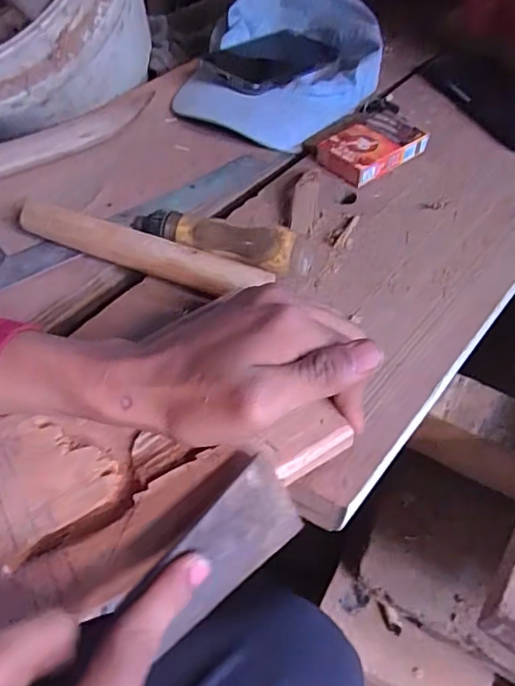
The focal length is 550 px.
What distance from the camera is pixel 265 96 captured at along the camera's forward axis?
0.520m

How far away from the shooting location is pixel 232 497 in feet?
0.853

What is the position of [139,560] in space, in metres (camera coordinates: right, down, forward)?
(-0.057, 0.105, 0.264)

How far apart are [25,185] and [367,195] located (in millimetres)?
287

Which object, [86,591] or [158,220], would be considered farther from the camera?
[158,220]

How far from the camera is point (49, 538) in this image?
27.1cm

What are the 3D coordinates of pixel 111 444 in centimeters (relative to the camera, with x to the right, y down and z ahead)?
(-8.2, 5.7, 30.8)

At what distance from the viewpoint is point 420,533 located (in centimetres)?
39.2

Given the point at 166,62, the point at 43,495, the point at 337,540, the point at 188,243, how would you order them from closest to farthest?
the point at 43,495 → the point at 188,243 → the point at 337,540 → the point at 166,62

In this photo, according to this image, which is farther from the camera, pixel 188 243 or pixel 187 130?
pixel 187 130

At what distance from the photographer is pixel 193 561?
0.236 metres

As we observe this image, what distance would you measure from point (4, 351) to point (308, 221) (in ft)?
0.789

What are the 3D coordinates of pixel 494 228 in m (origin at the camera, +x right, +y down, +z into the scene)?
(0.185, -0.090, 0.430)

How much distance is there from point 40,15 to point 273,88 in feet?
0.743

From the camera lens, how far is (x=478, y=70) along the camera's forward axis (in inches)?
22.22

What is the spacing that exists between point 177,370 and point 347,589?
24.4 cm

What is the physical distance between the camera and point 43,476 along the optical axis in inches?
11.32

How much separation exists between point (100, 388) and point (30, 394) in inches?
1.68

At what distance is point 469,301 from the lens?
384mm

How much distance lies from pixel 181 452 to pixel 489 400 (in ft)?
0.702

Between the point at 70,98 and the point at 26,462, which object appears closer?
the point at 26,462

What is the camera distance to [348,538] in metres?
0.457

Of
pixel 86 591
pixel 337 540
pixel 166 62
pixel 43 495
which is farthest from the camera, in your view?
pixel 166 62
